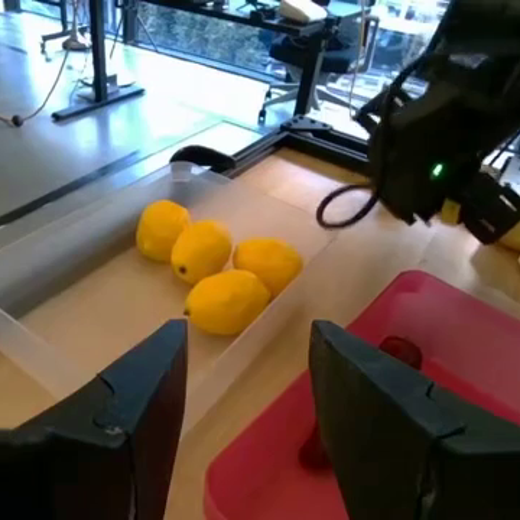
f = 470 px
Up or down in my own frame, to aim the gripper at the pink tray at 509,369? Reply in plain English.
In gripper coordinates, pointing straight at the pink tray at 509,369 requires the gripper to move down.
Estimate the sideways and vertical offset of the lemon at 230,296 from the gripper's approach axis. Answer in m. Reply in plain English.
In the gripper frame, pointing the fingers straight at the lemon at 230,296 calls for a shift of 0.014m right and 0.095m down.
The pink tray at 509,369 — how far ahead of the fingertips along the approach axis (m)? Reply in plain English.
The remaining forward travel before the fingers are even with the pink tray at 509,369 is 0.199m.
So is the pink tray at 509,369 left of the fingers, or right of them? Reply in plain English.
Relative to the gripper, the pink tray at 509,369 is on the right.
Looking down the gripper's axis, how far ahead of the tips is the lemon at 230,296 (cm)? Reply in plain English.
Moving straight along its axis, the tool tip reaches the level of the lemon at 230,296 after 24.2cm.
